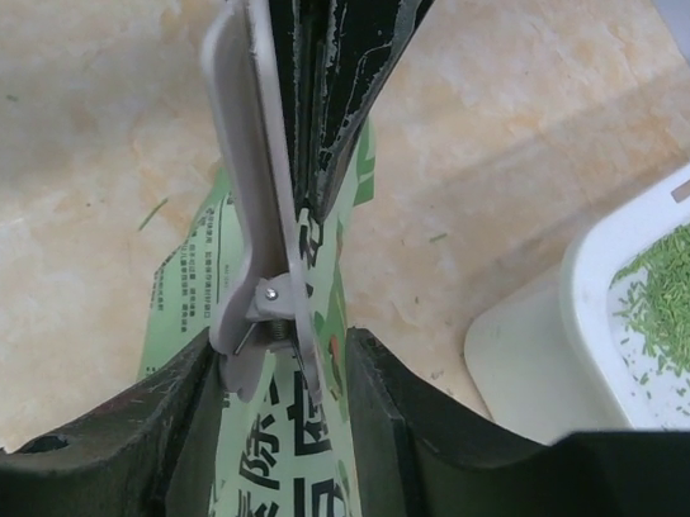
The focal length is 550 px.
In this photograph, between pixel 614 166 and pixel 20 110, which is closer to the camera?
pixel 20 110

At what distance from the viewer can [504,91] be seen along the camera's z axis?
454mm

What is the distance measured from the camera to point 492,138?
0.437 m

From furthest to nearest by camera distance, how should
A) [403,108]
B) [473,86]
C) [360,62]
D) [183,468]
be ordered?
1. [473,86]
2. [403,108]
3. [360,62]
4. [183,468]

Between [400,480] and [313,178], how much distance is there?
10.9 centimetres

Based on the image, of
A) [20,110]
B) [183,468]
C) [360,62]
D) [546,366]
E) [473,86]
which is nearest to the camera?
[183,468]

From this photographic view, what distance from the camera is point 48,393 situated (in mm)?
286

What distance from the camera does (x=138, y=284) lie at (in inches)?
12.45

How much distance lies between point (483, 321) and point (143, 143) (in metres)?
0.243

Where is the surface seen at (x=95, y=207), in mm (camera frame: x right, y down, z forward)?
(-149, -31, 318)

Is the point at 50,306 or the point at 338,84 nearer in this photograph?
the point at 338,84

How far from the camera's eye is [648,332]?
0.438 m

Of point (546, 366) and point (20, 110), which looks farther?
point (20, 110)

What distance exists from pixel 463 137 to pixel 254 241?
0.337 metres

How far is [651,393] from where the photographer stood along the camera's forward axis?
425 millimetres

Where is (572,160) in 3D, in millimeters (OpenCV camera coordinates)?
(185, -80, 461)

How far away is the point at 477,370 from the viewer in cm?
35.6

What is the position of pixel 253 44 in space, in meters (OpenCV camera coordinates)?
(-0.017, -0.040, 0.102)

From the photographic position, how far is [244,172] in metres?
0.111

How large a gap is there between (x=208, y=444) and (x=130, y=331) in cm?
21.8

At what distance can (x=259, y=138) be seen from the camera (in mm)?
110

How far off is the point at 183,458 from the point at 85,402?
242 millimetres

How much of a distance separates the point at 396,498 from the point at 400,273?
0.994 ft
